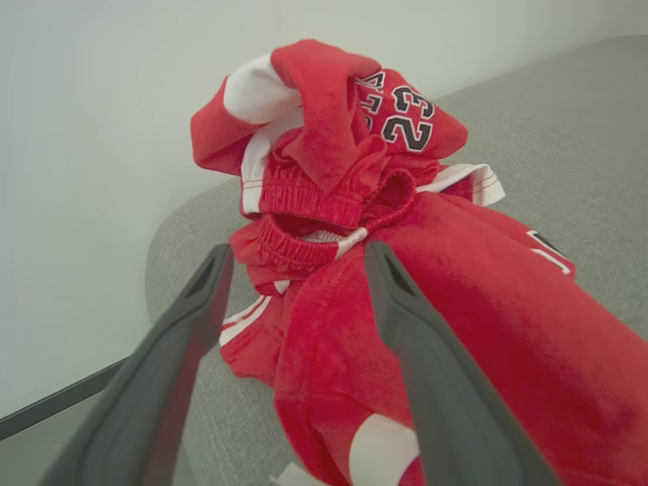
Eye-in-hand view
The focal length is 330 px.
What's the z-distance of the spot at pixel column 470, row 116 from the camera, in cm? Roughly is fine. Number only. 41
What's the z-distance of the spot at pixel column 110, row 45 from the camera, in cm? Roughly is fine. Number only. 28
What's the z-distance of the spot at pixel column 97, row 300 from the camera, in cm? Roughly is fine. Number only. 48
